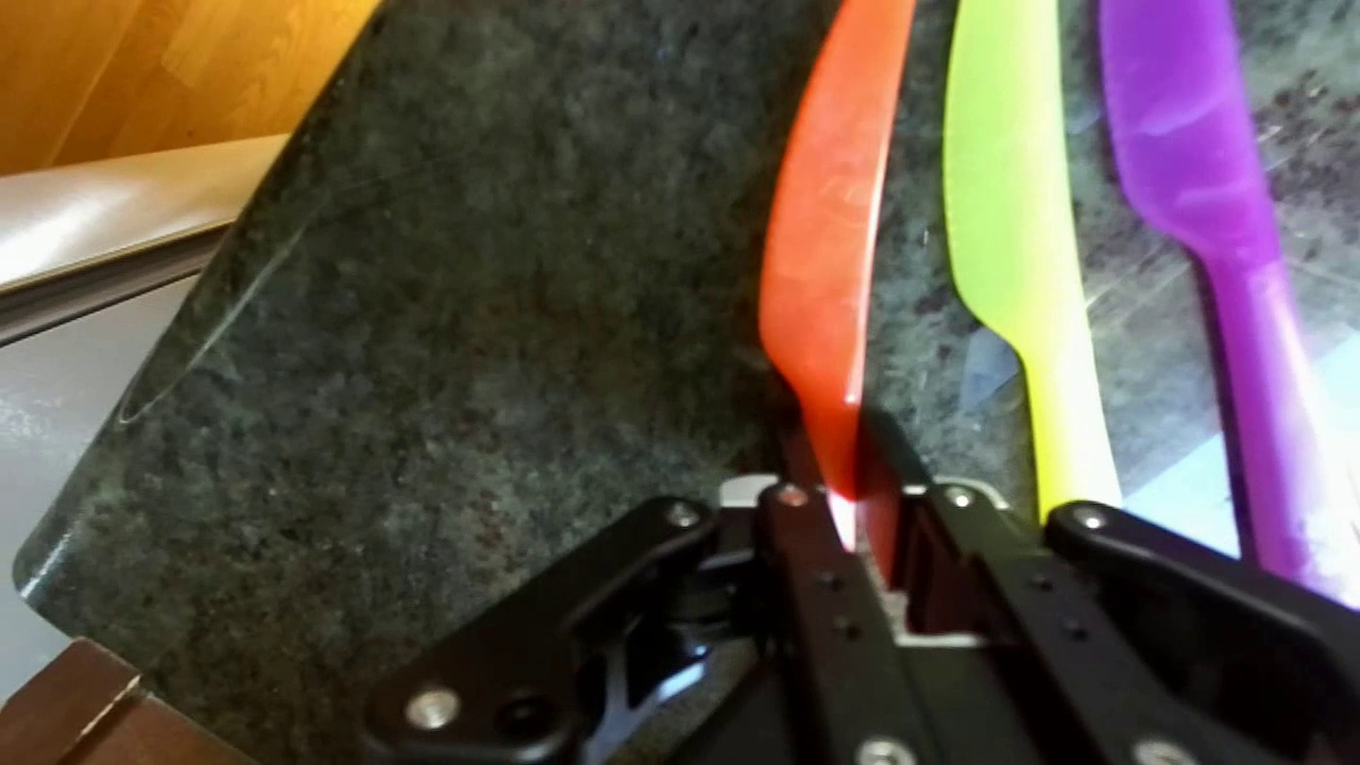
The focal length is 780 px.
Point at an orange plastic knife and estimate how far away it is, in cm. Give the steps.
Pixel: (823, 216)
Opposite edges: (764, 260), (870, 272)
Apparent size = sqrt((870 - 764)^2 + (272 - 260)^2) = 107 px
Actual size ≈ 2.0 cm
Depth = focal length * actual size / apparent size = 780 * 2.0 / 107 = 14.6 cm
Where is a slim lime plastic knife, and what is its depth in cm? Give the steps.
Pixel: (1007, 198)
Opposite edges: (951, 266), (1075, 250)
Apparent size = sqrt((1075 - 951)^2 + (266 - 250)^2) = 125 px
Actual size ≈ 2.4 cm
Depth = focal length * actual size / apparent size = 780 * 2.4 / 125 = 15.0 cm
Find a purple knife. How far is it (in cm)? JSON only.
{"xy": [1183, 131], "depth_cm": 14.2}
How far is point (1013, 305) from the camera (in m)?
0.157
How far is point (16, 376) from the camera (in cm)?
30.3
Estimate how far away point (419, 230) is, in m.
0.162
